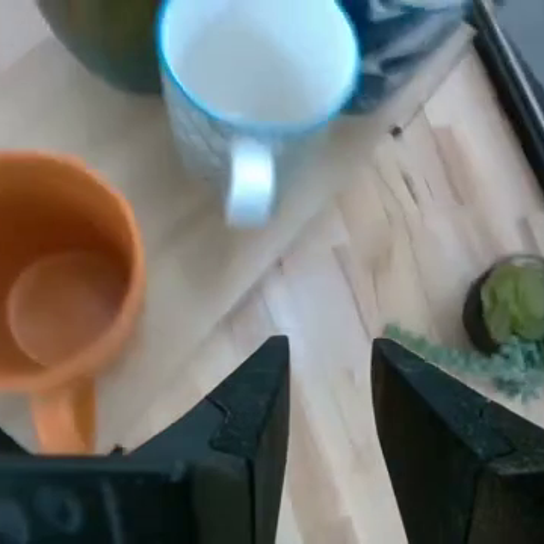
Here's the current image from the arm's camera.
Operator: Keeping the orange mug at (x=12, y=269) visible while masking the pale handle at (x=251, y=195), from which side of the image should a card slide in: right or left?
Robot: Right
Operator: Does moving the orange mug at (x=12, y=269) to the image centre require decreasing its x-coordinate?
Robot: No
